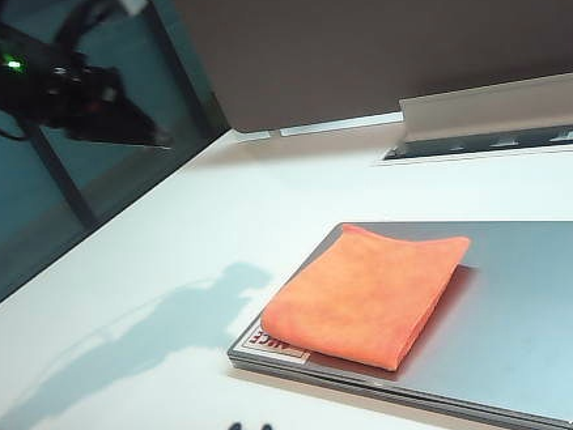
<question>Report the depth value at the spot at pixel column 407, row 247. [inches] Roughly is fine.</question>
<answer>23</answer>
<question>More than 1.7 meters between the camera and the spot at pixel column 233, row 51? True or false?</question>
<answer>False</answer>
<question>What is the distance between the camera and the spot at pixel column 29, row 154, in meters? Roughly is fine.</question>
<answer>3.01</answer>
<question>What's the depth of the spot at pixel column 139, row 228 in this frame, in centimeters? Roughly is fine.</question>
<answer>104</answer>
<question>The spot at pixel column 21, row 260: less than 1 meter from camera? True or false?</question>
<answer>False</answer>
